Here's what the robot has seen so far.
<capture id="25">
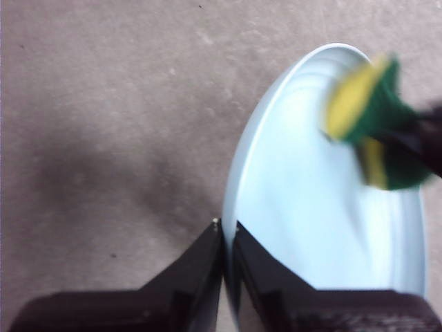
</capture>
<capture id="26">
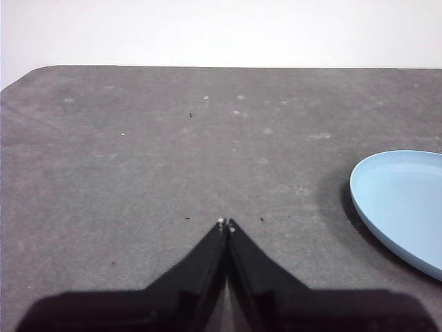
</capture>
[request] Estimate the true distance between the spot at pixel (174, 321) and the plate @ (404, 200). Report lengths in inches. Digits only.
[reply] 13.7
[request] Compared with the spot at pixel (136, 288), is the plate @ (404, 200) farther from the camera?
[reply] yep
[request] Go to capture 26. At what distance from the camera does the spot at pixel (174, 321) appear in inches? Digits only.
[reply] 2.0
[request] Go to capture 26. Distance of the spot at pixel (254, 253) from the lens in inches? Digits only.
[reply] 3.9
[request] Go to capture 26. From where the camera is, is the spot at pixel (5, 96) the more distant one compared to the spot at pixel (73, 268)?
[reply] yep
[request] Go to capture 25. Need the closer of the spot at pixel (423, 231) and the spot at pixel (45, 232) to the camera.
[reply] spot at pixel (423, 231)
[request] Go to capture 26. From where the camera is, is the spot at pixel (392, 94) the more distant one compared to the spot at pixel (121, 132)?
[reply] yep
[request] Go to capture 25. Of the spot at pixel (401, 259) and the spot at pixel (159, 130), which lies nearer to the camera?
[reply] spot at pixel (401, 259)
